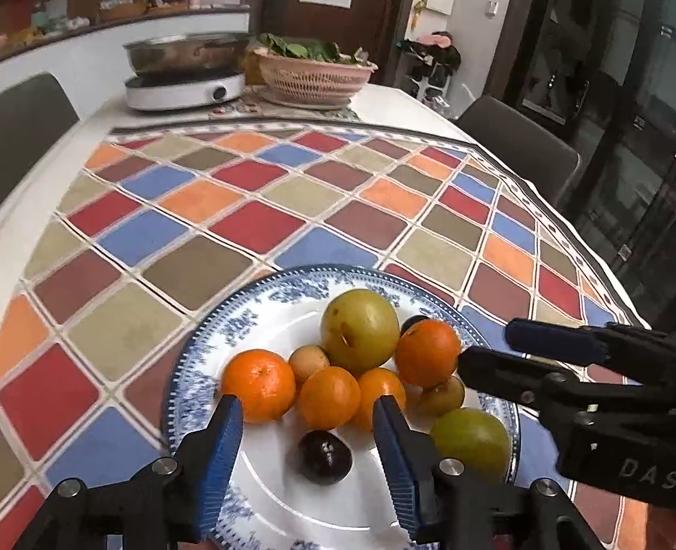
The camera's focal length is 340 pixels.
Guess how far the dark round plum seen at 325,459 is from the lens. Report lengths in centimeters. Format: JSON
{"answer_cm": 14.2}

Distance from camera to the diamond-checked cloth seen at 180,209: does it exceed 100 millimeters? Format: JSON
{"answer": true}

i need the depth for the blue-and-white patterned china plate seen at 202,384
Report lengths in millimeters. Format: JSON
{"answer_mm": 171}

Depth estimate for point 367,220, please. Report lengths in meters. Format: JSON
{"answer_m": 0.340}

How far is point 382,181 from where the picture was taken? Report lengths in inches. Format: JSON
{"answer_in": 16.4}

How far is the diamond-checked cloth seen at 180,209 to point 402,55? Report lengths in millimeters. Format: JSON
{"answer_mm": 2160}

